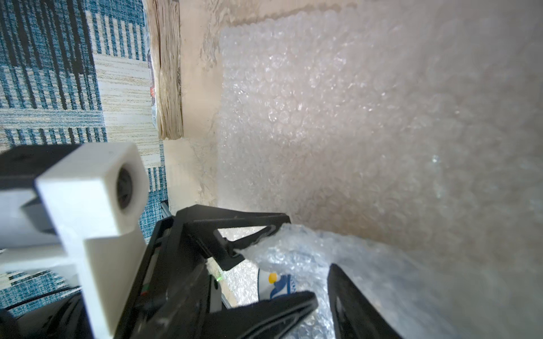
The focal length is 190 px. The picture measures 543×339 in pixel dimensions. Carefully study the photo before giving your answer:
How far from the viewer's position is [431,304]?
106mm

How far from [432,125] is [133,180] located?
14.6 cm

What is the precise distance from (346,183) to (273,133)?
0.263ft

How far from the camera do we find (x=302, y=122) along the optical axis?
0.154 meters

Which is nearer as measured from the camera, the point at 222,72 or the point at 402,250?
the point at 402,250

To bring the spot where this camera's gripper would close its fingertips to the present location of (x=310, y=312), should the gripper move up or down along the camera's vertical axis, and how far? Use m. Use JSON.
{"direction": "down", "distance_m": 0.023}

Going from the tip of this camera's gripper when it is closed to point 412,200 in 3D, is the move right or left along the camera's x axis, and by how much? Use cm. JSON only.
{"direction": "right", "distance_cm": 8.0}

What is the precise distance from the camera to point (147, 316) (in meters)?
0.096

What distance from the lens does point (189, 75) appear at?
0.295 meters

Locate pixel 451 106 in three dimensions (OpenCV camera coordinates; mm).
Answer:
(87, -27, 89)

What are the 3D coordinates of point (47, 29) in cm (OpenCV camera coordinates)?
(-41.3, -24.3, 35.6)

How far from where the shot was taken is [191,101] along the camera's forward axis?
0.307 m

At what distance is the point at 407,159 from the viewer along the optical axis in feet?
0.344

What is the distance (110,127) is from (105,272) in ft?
1.658

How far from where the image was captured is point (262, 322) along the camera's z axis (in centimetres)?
9.2

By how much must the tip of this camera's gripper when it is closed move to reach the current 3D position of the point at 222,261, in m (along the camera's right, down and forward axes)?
(-0.036, 0.017, 0.054)

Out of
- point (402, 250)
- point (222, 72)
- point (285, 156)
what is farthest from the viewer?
point (222, 72)

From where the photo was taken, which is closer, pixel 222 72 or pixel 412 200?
pixel 412 200

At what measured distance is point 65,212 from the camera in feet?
0.213

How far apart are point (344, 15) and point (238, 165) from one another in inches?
6.48

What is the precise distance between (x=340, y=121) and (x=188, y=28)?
0.271 meters

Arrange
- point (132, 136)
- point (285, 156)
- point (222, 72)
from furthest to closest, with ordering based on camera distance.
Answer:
point (132, 136) > point (222, 72) > point (285, 156)

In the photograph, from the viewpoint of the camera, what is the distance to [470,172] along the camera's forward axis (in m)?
0.088

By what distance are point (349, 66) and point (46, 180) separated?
15.0 cm

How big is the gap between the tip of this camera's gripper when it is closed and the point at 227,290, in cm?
26.9

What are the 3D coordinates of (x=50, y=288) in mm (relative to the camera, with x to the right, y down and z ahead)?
(-547, 282, 478)

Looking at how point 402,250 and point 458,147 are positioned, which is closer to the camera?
point 458,147
